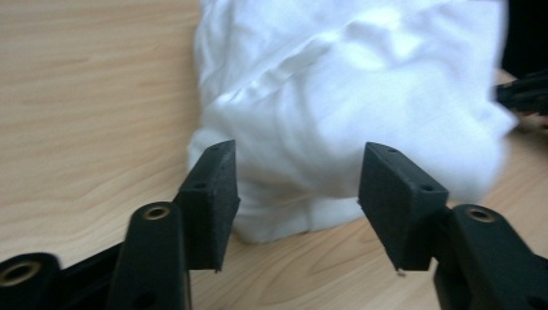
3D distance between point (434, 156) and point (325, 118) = 5.0 centimeters
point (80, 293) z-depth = 6.2 centimeters
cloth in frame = YES
